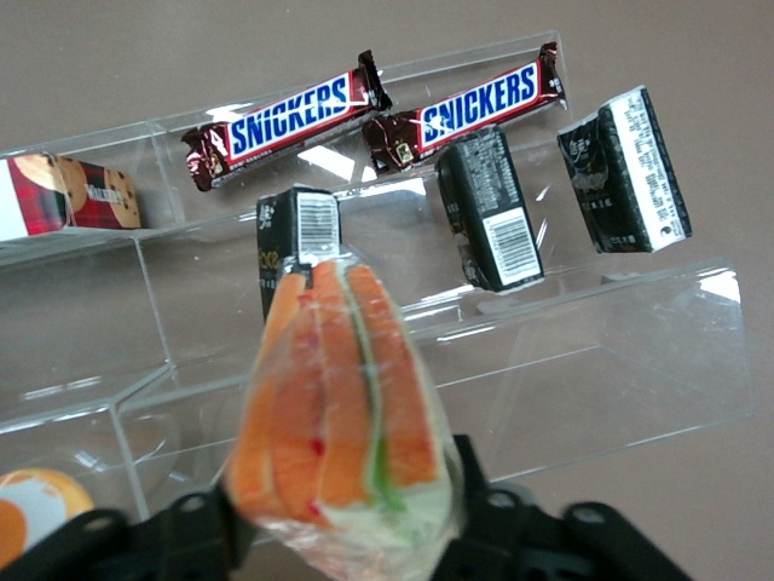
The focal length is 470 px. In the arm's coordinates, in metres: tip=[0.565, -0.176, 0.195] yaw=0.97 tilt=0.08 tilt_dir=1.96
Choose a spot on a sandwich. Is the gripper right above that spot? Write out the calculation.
Sandwich: pixel (340, 413)
Where the gripper would land: (363, 451)
Offset right in the picture: about -0.004 m
Offset up in the picture: about 0.024 m
Picture right, in the arm's axes = (cos(yaw), sin(yaw)) = (cos(0.97), sin(0.97)) = (0.565, 0.825)
Picture up, in the arm's axes = (-sin(yaw), cos(yaw)) = (-0.825, 0.565)
Move = offset right * picture right + offset up * picture up = -0.004 * (0.565, 0.825) + 0.024 * (-0.825, 0.565) = (-0.022, 0.010) m
Goal = tip + move = (0.565, -0.176) + (-0.022, 0.010) = (0.543, -0.166) m
Length of the move = sqrt((-0.022)^2 + 0.010^2) = 0.024 m
Lined up (within 0.02 m)? 0.024 >= 0.02, so no
